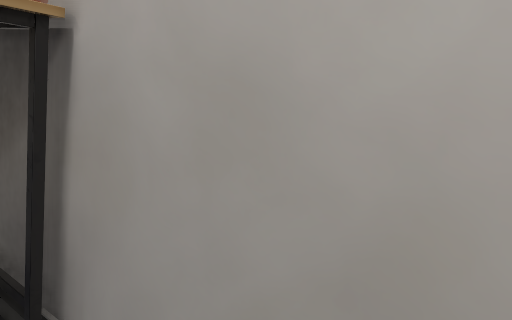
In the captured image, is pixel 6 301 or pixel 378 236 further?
pixel 6 301

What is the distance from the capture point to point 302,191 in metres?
0.51

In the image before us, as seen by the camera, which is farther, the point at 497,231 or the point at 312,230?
the point at 312,230

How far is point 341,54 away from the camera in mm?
463

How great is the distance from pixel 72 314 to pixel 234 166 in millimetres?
557

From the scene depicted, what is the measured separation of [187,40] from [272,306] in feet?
1.27

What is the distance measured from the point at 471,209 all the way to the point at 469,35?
6.33 inches

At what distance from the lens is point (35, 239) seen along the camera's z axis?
83.5 centimetres

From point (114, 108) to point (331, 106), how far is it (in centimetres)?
41.9

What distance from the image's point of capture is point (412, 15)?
1.359ft

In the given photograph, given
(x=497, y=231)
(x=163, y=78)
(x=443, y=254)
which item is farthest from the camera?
(x=163, y=78)

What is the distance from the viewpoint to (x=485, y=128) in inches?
15.04

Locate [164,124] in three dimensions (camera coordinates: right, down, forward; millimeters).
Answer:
(-142, -55, 652)

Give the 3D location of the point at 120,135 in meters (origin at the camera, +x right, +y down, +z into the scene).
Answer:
(-0.234, -0.042, 0.725)

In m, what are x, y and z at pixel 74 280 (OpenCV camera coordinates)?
(-0.370, 0.245, 0.855)

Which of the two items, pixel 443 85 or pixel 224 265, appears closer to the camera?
pixel 443 85

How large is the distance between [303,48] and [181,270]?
382mm

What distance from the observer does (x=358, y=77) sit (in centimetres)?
45.3

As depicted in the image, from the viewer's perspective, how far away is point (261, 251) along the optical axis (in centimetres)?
55.1

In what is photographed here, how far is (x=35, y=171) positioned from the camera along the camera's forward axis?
0.81 m

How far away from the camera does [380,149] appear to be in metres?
0.44

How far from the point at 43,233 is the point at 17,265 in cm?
25.2

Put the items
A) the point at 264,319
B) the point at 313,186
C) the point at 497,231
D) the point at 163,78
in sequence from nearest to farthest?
the point at 497,231 < the point at 313,186 < the point at 264,319 < the point at 163,78
